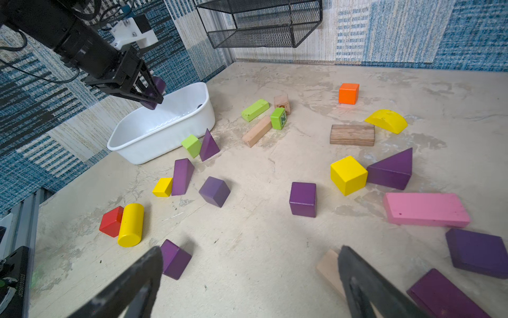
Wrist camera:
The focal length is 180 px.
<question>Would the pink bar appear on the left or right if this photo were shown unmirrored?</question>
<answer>Right.</answer>
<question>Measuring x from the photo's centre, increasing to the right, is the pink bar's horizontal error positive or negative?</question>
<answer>Positive.</answer>
